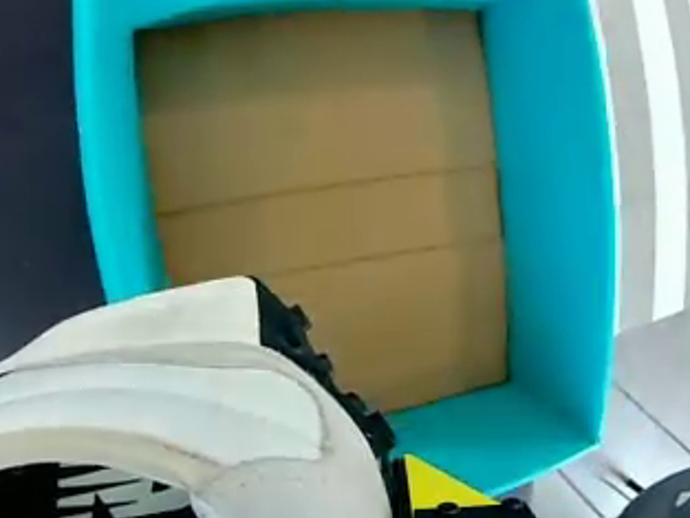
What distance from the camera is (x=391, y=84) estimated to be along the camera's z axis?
1.157 feet

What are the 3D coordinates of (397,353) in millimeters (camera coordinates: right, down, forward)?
(45, 81, 392)

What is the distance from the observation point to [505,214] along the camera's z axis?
387 millimetres

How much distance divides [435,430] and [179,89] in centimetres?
34.0

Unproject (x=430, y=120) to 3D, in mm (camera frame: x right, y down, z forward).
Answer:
(69, -114, 365)

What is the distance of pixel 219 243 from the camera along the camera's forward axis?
0.343 meters

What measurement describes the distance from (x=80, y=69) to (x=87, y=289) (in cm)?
19.9

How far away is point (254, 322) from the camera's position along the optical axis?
0.390ft

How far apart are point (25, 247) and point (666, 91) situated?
1.935 metres

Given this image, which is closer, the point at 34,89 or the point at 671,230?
the point at 34,89

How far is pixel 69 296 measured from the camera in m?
0.324

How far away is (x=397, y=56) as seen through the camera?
1.147ft

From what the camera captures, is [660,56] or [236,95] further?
[660,56]

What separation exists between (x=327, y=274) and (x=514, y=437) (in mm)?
200

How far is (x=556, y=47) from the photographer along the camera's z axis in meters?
0.276

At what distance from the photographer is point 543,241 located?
341 millimetres

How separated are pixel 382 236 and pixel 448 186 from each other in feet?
0.234

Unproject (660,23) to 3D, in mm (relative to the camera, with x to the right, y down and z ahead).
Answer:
(1202, -953, 1333)

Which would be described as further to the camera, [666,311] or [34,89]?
[666,311]

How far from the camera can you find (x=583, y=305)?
30.3 cm

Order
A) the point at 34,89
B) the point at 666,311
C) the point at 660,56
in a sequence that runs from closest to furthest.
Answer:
the point at 34,89 < the point at 660,56 < the point at 666,311

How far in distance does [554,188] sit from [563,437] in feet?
0.639

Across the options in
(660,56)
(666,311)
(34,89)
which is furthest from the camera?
(666,311)
